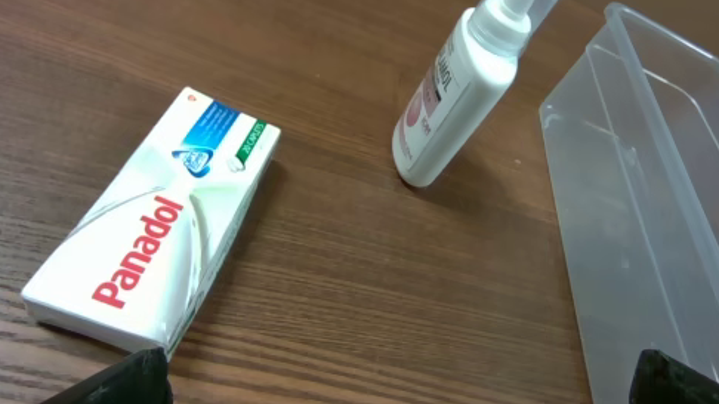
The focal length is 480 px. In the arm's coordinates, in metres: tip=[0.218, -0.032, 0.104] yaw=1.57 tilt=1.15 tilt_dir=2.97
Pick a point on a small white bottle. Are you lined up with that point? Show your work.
Small white bottle: at (469, 77)
Spot straight below the gripper: below the image
Gap right in the image ~ 0.048 m
Gap up in the image ~ 0.161 m
Image right, in the arm's axes = (cos(yaw), sin(yaw)) = (cos(1.57), sin(1.57)) = (0.001, 1.000)
Image up, in the arm's axes = (-sin(yaw), cos(yaw)) = (-1.000, 0.001)
Move = gap right * image right + gap up * image up = 0.048 * (0.001, 1.000) + 0.161 * (-1.000, 0.001) = (-0.161, 0.048) m
Goal = tip + move = (0.218, -0.032) + (-0.161, 0.048) = (0.057, 0.016) m
Length of the move = sqrt((-0.161)**2 + 0.048**2) = 0.168 m
Lined up (within 0.02 m)? 0.168 >= 0.02, so no
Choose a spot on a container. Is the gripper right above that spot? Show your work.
Container: at (696, 231)
Spot straight below the gripper: below the image
Gap right in the image ~ 0.166 m
Gap up in the image ~ 0.100 m
Image right, in the arm's axes = (cos(yaw), sin(yaw)) = (cos(1.57), sin(1.57)) = (0.001, 1.000)
Image up, in the arm's axes = (-sin(yaw), cos(yaw)) = (-1.000, 0.001)
Move = gap right * image right + gap up * image up = 0.166 * (0.001, 1.000) + 0.100 * (-1.000, 0.001) = (-0.100, 0.166) m
Goal = tip + move = (0.218, -0.032) + (-0.100, 0.166) = (0.118, 0.134) m
Length of the move = sqrt((-0.100)**2 + 0.166**2) = 0.194 m
Lined up (within 0.02 m)? 0.194 >= 0.02, so no
